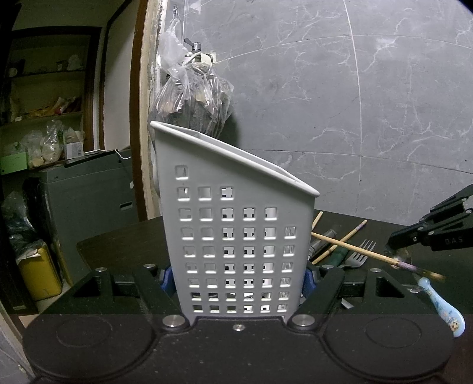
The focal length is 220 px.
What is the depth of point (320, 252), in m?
0.324
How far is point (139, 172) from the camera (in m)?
0.770
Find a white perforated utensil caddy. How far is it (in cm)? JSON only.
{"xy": [237, 215], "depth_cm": 9.4}
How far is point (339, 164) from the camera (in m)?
0.478
